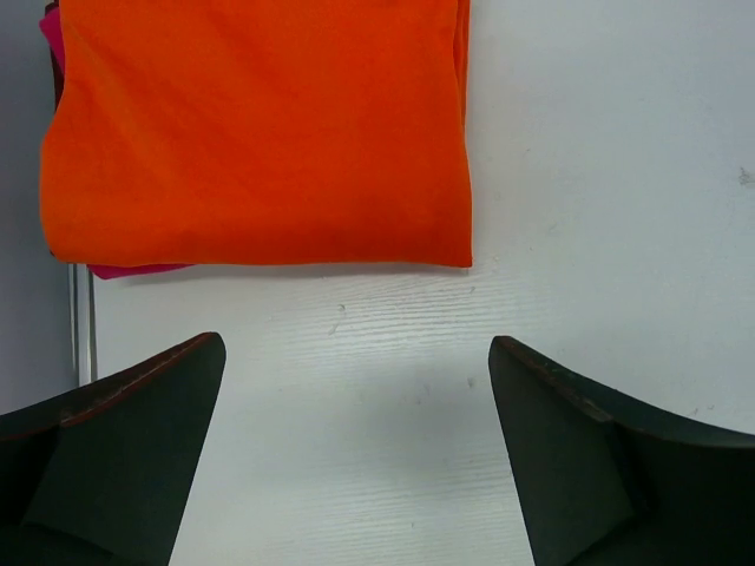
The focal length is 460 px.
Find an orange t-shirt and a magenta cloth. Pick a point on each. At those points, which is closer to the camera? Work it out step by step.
Orange t-shirt: pixel (263, 132), depth ~ 27.4 cm
Magenta cloth: pixel (51, 28), depth ~ 32.1 cm
Compare the depths: 27.4 < 32.1
Answer: orange t-shirt
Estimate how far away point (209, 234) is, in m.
0.274
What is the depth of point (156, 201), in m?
0.277
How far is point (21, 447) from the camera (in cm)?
6.5
